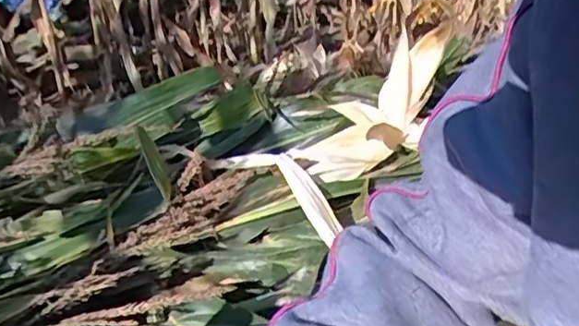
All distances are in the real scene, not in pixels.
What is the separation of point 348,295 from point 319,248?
62.8cm

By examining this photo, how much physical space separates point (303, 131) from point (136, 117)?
336mm

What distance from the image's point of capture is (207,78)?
132.6 centimetres

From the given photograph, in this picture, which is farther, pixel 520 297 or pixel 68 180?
pixel 68 180

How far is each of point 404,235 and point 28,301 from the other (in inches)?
23.88

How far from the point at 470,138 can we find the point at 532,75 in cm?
6.0

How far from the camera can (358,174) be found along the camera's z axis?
1051 mm

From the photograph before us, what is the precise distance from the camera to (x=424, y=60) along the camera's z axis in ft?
3.451

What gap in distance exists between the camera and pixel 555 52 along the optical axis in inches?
9.94

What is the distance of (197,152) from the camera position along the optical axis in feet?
3.989

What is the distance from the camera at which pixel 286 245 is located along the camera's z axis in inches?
39.98

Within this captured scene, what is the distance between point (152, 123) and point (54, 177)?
0.223m

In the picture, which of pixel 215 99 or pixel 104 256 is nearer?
pixel 104 256

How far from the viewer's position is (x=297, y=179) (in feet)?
3.408

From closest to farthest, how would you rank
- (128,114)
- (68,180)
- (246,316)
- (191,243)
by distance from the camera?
(246,316), (191,243), (68,180), (128,114)

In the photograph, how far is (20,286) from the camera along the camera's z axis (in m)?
0.904

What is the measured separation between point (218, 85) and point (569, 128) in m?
1.144

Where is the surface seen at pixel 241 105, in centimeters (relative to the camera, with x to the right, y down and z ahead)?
(-10.8, -12.9, 137.0)

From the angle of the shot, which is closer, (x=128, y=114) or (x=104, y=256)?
(x=104, y=256)

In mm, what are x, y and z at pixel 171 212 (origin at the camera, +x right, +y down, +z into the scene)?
(-188, 79, 968)

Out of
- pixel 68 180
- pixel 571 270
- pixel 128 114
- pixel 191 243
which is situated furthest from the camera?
pixel 128 114

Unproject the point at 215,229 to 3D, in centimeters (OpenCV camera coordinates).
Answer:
(-12.1, 10.9, 100.1)

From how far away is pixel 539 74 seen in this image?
26.0 centimetres
